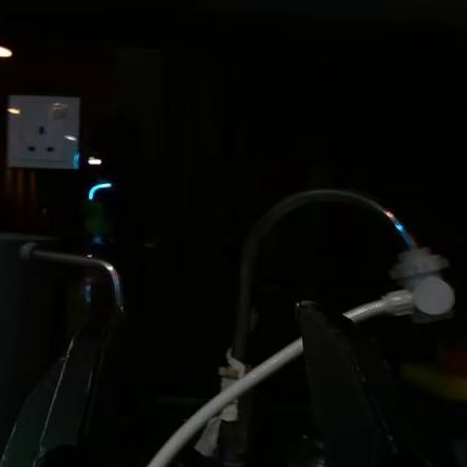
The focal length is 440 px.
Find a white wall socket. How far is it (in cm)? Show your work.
Position in the image: (43, 121)
Edge pixels: (42, 167), (44, 96)
Size in pixels = √((44 - 42)² + (167 - 96)²) = 71 px
Actual size ≈ 7.9 cm
Depth = focal length · actual size / size in pixels = 440 · 7.9 / 71 = 49.0 cm
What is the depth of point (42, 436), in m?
0.066
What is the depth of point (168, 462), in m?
0.325
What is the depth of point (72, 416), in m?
0.069
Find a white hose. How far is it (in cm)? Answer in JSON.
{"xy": [371, 309], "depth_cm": 35.2}
